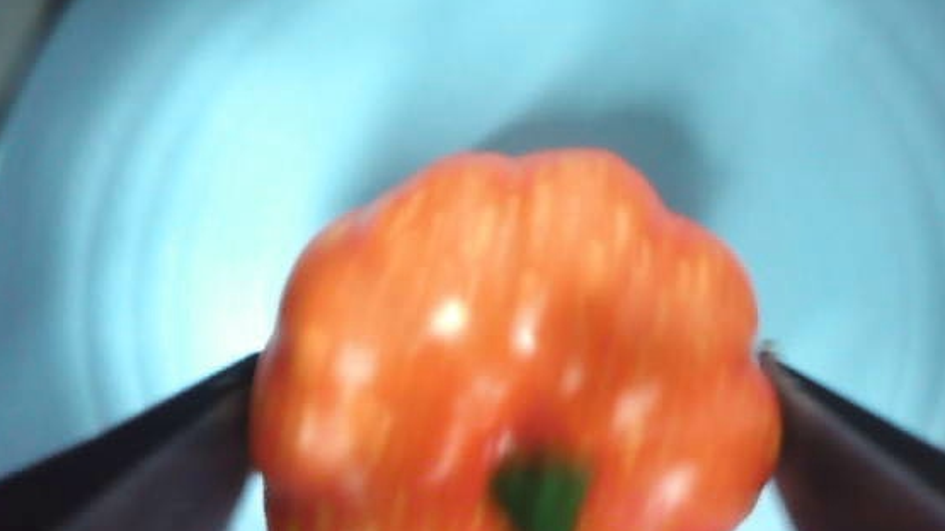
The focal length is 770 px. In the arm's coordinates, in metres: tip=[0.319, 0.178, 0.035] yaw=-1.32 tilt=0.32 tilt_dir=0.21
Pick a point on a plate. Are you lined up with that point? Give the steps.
Plate: pixel (731, 4)
Where the gripper would land: (511, 372)
Error right in the picture ≈ 0.041 m
Error up in the picture ≈ 0.069 m
Picture right, in the arm's axes = (cos(yaw), sin(yaw)) = (cos(-1.32), sin(-1.32)) = (0.248, -0.969)
Picture up, in the arm's axes = (-sin(yaw), cos(yaw)) = (0.969, 0.248)
Move = error right * picture right + error up * picture up = 0.041 * (0.248, -0.969) + 0.069 * (0.969, 0.248) = (0.077, -0.023) m
Target = tip + move = (0.319, 0.178) + (0.077, -0.023) = (0.396, 0.155) m
Length of the move = sqrt(0.077^2 + (-0.023)^2) = 0.080 m
Lined up (within 0.02 m)? 0.080 >= 0.02, so no
